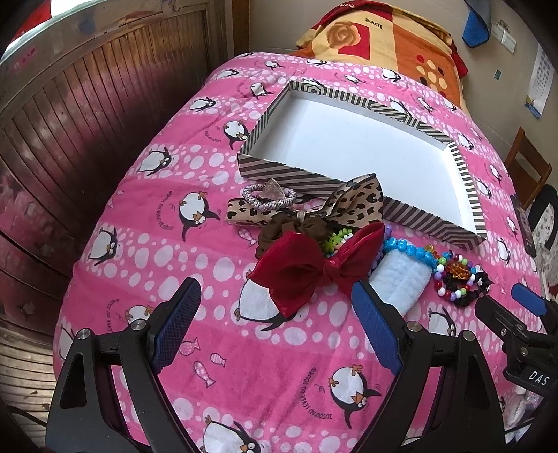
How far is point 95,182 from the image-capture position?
0.952 feet

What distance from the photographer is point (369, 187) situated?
166mm

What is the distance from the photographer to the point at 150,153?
0.259m

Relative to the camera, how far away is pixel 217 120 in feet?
0.963

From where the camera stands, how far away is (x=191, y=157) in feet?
0.838

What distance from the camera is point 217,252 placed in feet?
0.649

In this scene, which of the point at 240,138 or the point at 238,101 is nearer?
the point at 240,138

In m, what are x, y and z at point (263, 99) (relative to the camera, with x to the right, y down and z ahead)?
(-0.023, -0.232, 0.337)

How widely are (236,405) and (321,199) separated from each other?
0.224 meters

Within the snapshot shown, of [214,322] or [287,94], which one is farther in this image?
[287,94]

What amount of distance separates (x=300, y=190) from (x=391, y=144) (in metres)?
0.200

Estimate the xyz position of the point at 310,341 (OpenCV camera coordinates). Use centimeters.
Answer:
(3.0, 9.6, 16.4)

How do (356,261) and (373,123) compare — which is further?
(373,123)

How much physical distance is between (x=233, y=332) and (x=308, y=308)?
68 mm

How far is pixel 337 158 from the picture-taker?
268 mm

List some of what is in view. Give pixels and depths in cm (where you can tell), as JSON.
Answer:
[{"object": "chair", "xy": [526, 167]}, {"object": "wooden wall panel", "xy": [87, 122]}, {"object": "leopard bow", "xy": [355, 204], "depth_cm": 17.9}, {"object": "pink blanket", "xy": [209, 348], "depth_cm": 15.5}, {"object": "striped box", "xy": [412, 213], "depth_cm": 19.9}, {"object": "white fluffy band", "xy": [404, 278]}]

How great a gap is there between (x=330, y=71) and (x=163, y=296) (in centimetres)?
54.5

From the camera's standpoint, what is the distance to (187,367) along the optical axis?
14.5 cm
